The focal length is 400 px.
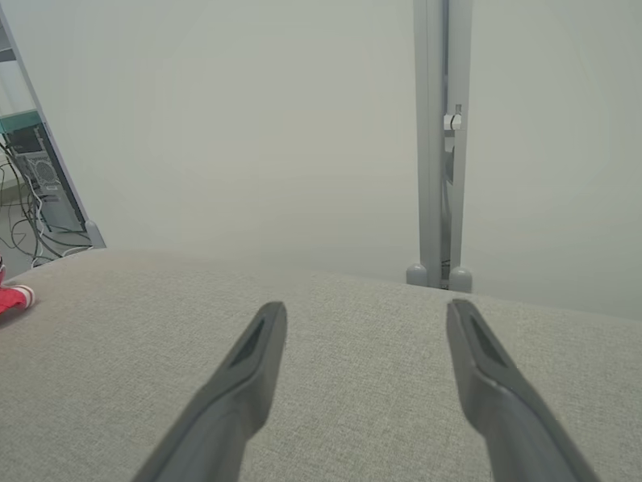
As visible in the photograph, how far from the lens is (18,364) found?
13.88 inches

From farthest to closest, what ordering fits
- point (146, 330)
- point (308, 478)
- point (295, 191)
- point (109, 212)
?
point (109, 212)
point (295, 191)
point (146, 330)
point (308, 478)

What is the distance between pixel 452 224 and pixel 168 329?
45.5cm

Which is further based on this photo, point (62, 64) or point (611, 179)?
point (62, 64)

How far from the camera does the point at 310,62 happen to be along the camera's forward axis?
0.641 m

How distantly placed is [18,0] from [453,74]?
95.1cm

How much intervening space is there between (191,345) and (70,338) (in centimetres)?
12.7

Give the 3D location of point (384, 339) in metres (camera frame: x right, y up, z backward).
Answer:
(0.051, -0.080, -0.316)

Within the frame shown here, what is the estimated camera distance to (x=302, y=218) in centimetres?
78.0

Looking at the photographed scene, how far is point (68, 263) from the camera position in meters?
0.589

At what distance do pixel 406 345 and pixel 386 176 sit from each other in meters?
0.397

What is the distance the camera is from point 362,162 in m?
0.665

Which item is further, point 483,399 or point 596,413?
point 596,413

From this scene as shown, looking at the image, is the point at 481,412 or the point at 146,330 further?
the point at 146,330

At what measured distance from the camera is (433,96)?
0.570 meters

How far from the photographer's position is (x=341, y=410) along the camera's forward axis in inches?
9.84

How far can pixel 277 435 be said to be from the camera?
23.9 cm

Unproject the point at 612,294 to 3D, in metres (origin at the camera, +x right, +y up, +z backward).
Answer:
(0.429, -0.077, -0.541)

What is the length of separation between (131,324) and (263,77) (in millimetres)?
472

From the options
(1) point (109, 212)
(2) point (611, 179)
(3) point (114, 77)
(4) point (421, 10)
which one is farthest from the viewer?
(1) point (109, 212)

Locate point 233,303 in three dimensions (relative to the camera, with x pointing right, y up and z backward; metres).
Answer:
(-0.088, -0.063, -0.405)

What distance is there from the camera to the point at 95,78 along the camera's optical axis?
909mm

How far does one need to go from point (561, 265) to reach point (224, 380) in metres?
0.618
